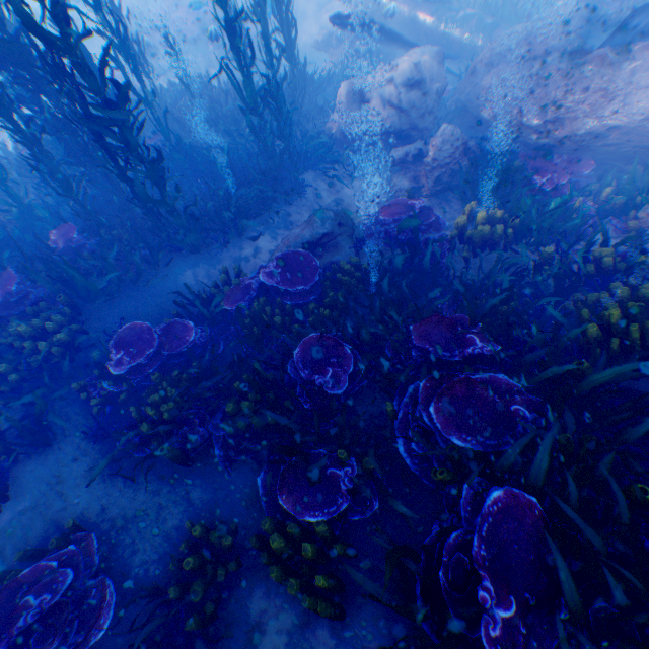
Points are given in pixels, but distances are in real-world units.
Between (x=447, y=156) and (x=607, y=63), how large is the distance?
3449mm

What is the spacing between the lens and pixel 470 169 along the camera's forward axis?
7734 mm

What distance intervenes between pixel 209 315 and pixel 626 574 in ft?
20.7

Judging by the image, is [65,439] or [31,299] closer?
[65,439]

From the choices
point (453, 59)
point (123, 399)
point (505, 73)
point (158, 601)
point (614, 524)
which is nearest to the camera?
point (614, 524)

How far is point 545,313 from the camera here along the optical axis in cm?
463

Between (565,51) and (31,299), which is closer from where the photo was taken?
(31,299)

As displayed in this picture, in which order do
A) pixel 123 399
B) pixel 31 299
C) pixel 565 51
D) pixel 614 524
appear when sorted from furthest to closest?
pixel 565 51
pixel 31 299
pixel 123 399
pixel 614 524

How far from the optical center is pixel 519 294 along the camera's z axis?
209 inches

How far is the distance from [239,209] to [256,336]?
407 cm

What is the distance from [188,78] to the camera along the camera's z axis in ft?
30.1

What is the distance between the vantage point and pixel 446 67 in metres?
12.7

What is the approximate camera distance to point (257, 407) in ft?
16.1

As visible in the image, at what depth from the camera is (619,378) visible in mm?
3410

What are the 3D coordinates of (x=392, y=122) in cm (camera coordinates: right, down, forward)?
(184, -544, 873)

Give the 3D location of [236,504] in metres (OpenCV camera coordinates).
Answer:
(-1.24, 2.55, 4.59)

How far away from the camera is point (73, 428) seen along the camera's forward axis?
19.3 ft

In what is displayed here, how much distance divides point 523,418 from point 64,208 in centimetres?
1193

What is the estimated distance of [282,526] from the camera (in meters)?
3.89

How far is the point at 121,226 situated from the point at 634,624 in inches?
409

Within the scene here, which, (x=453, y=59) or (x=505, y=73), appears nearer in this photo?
(x=505, y=73)

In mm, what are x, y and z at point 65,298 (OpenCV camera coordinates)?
(-5411, -540, 6777)

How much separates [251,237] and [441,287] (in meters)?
4.94
